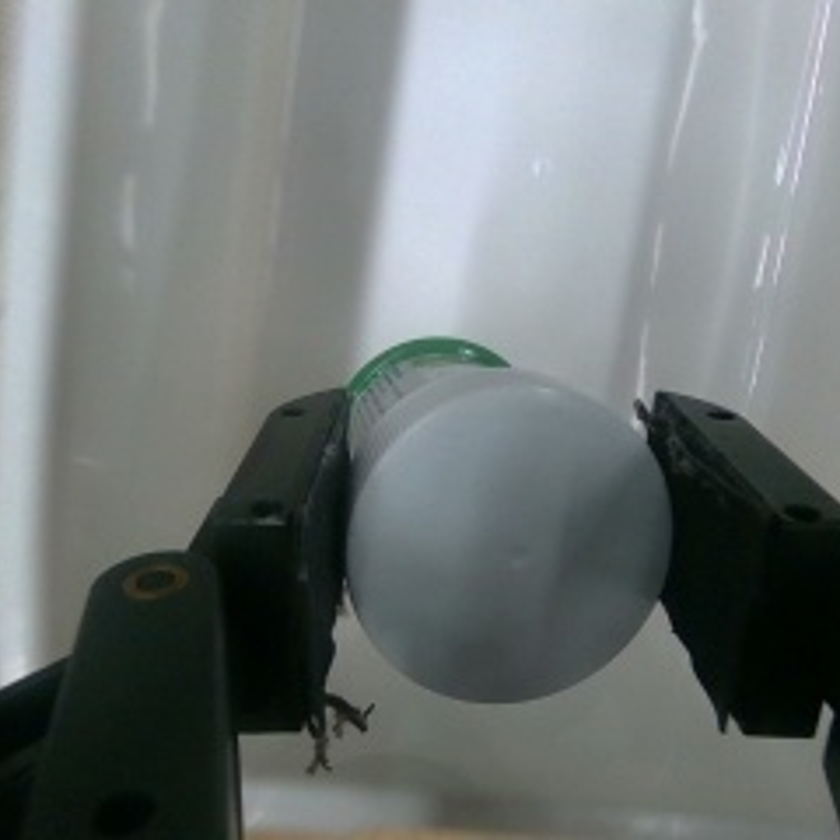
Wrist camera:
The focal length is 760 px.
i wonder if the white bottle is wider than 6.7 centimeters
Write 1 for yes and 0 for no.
0

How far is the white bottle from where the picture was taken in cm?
About 8.8 centimeters.

